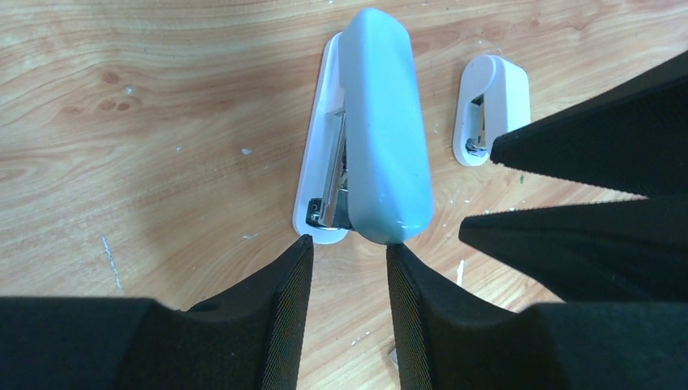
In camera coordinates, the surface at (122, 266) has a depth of 14 centimetres.
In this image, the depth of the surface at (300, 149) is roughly 18 centimetres.
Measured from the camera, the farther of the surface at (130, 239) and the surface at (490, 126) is the surface at (490, 126).
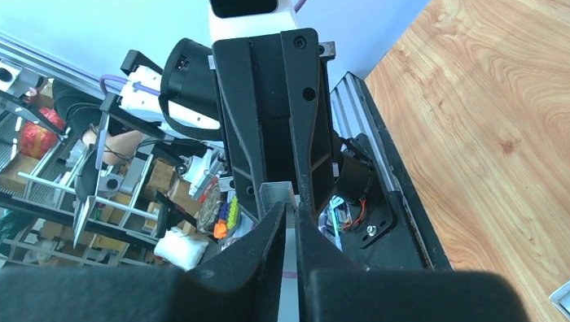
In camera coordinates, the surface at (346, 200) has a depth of 51 centimetres.
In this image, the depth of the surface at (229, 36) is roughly 22 centimetres.
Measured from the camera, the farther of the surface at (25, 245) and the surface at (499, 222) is the surface at (25, 245).
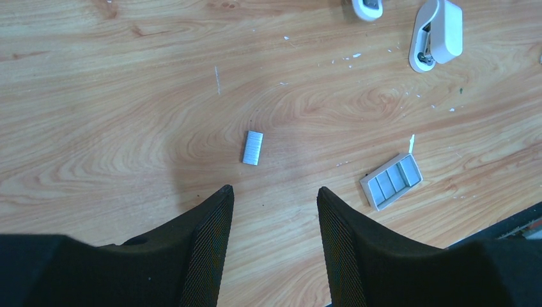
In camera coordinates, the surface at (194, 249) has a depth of 8 centimetres.
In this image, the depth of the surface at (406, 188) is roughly 26 centimetres.
